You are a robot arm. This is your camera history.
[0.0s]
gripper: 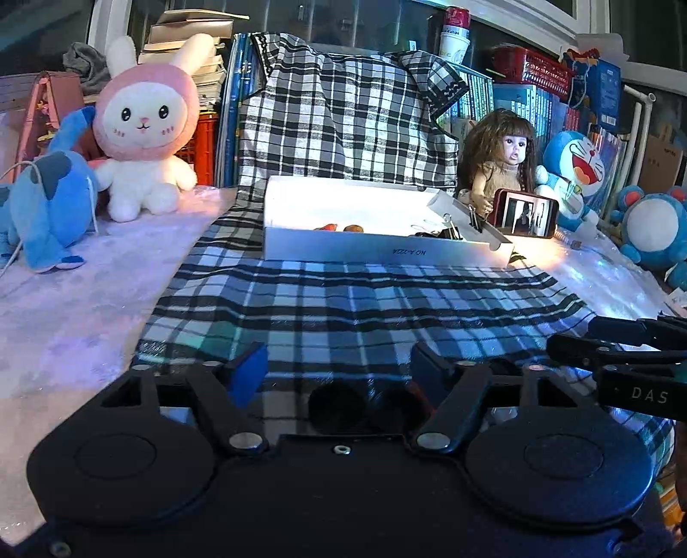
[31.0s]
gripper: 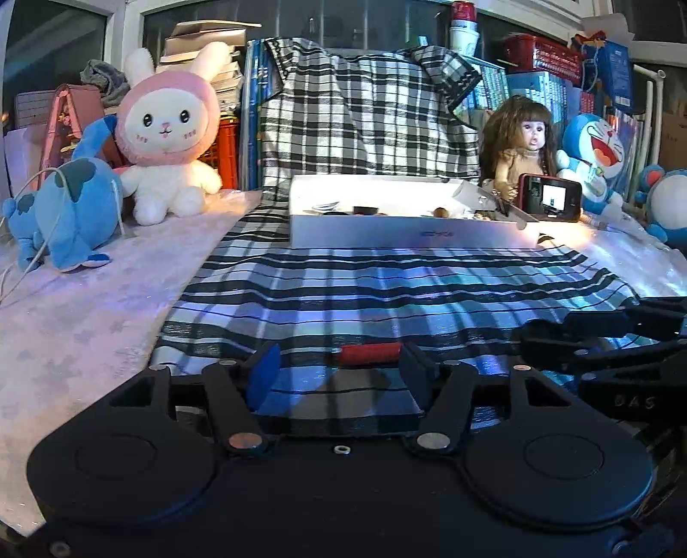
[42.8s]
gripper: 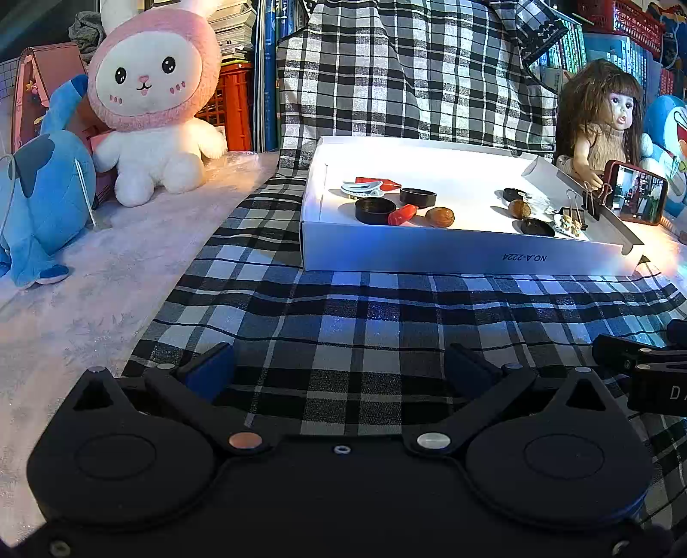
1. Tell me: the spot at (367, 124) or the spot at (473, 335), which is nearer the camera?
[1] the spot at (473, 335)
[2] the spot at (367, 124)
1
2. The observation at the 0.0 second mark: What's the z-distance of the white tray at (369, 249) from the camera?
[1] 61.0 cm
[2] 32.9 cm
2
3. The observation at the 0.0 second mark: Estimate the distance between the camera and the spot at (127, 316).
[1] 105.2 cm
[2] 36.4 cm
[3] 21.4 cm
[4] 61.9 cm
3
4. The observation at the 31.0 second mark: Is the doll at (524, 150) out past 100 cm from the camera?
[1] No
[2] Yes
1
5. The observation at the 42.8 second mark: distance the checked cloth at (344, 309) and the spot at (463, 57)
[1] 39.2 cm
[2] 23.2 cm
1
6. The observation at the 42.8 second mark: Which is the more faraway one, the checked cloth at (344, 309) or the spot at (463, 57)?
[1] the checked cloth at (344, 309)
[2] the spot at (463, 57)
2
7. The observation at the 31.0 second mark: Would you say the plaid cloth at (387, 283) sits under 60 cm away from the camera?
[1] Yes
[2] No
1
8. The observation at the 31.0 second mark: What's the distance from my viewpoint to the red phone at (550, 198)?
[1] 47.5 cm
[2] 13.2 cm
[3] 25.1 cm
1
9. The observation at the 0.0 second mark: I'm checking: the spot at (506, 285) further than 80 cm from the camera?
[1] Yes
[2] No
2
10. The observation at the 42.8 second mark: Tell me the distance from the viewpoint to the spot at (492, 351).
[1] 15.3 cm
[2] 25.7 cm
1
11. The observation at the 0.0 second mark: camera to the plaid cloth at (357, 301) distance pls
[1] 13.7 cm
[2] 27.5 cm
2
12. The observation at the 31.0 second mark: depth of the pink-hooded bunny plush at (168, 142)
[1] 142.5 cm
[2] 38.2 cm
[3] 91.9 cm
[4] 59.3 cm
2
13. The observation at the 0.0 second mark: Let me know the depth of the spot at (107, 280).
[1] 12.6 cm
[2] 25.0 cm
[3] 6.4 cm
2
